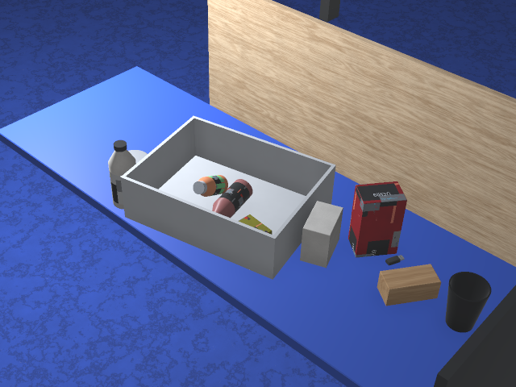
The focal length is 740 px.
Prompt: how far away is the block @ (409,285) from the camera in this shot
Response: 1.53 m

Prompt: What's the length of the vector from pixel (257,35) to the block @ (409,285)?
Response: 1.12 m

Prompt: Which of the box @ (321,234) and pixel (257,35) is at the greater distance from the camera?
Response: pixel (257,35)

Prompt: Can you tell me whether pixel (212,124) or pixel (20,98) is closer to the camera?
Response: pixel (212,124)

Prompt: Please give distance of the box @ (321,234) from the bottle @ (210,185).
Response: 0.28 m

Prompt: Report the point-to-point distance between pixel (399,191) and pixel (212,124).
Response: 0.52 m

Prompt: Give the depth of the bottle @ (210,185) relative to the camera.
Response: 1.68 m

